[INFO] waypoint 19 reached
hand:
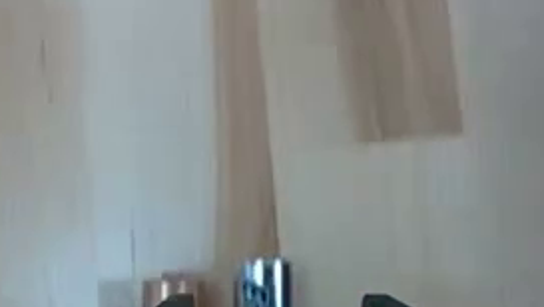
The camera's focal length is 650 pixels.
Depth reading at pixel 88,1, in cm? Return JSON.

{"estimate_cm": 15.3}

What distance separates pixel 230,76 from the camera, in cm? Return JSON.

{"estimate_cm": 14.9}

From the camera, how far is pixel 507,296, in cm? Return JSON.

{"estimate_cm": 13.9}

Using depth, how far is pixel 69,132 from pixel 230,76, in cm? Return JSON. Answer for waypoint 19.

{"estimate_cm": 4.0}

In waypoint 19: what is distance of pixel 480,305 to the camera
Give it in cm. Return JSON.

{"estimate_cm": 13.9}

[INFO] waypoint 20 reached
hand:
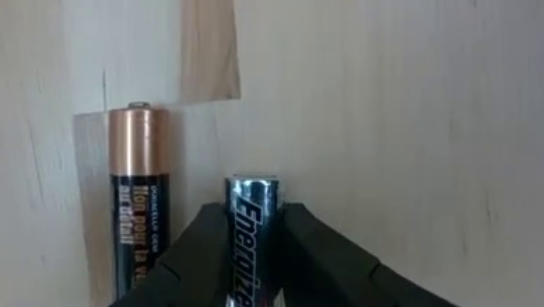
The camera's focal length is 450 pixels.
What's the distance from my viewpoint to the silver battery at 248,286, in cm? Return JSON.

{"estimate_cm": 9.1}

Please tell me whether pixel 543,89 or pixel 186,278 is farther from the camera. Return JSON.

{"estimate": "pixel 543,89"}

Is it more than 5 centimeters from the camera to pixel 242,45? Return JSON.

{"estimate": true}

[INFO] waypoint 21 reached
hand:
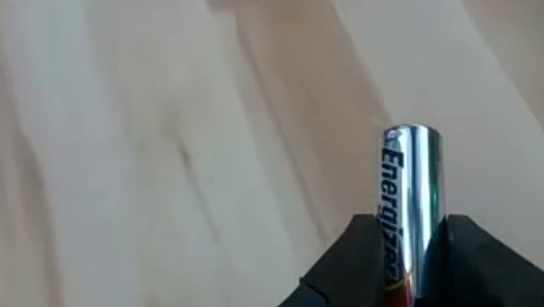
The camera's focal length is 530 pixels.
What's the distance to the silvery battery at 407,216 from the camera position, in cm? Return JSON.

{"estimate_cm": 9.4}

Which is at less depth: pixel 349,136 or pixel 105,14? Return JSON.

{"estimate": "pixel 349,136"}

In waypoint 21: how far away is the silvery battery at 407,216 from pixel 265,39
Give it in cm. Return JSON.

{"estimate_cm": 11.7}

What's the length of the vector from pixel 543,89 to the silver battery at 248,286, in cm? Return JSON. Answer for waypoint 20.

{"estimate_cm": 7.2}

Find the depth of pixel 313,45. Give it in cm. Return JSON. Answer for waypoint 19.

{"estimate_cm": 14.9}

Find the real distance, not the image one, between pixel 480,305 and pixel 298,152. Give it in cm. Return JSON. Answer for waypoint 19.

{"estimate_cm": 5.1}

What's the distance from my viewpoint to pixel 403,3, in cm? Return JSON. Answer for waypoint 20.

{"estimate_cm": 9.8}

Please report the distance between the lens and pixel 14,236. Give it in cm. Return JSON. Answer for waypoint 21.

{"estimate_cm": 17.7}

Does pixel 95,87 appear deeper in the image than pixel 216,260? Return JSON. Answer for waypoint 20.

{"estimate": true}

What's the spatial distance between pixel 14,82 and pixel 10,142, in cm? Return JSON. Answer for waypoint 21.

{"estimate_cm": 2.5}

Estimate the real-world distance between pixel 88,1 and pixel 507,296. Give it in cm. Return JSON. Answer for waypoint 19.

{"estimate_cm": 11.5}

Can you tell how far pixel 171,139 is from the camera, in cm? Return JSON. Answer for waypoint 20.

{"estimate_cm": 10.1}

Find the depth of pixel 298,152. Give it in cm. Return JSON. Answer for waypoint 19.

{"estimate_cm": 14.6}

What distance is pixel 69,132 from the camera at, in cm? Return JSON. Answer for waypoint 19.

{"estimate_cm": 14.8}

